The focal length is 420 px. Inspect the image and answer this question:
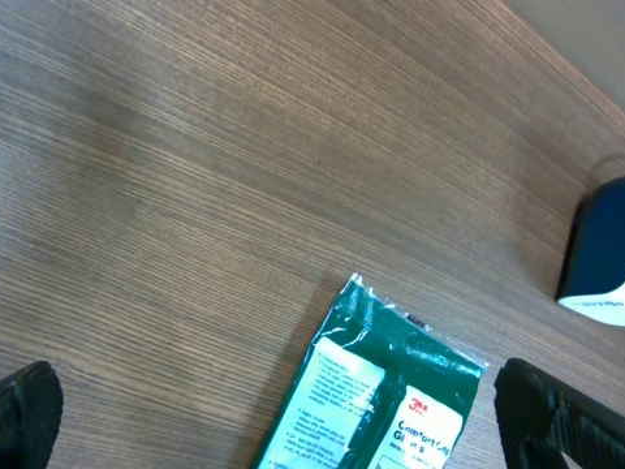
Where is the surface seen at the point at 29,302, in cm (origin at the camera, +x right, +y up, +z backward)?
(-14.7, -3.5, -20.7)

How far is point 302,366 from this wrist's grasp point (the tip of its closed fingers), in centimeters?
17.5

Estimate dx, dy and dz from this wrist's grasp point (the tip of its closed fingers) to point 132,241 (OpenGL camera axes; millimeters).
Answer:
(-93, 30, -135)

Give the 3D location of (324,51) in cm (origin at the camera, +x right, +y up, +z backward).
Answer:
(0.8, 12.5, -28.9)

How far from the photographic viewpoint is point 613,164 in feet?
1.39

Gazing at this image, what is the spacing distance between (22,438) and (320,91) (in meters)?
0.26

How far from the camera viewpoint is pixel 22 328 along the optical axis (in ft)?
0.67

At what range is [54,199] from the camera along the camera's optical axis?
213 millimetres

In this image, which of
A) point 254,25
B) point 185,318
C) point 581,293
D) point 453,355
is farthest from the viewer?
point 581,293

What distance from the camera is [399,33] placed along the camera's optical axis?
317mm

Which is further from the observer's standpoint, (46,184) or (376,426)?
(376,426)

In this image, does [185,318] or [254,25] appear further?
[254,25]

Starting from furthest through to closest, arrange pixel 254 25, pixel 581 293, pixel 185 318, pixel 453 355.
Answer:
pixel 581 293
pixel 453 355
pixel 254 25
pixel 185 318

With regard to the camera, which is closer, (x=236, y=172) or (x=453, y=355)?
(x=236, y=172)

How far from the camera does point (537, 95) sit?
0.38 m

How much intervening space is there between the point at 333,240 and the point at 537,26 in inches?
10.85

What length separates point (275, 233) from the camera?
0.27 m

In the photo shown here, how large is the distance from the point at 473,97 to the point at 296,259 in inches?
7.93

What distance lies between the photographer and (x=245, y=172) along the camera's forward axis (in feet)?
0.86

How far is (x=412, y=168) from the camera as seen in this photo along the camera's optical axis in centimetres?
31.7

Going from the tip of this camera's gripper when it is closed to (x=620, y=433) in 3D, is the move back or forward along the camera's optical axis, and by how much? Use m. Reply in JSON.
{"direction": "back", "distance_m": 0.025}

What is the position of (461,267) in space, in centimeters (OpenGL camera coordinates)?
(11.4, -2.6, -33.5)

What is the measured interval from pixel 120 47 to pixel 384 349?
0.811ft

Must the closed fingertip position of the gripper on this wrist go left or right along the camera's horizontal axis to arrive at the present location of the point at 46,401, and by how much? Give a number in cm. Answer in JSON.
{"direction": "left", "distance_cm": 4.7}

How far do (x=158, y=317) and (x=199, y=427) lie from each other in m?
0.07

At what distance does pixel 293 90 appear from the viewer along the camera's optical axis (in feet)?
0.91

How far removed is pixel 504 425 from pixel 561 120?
14.91 inches
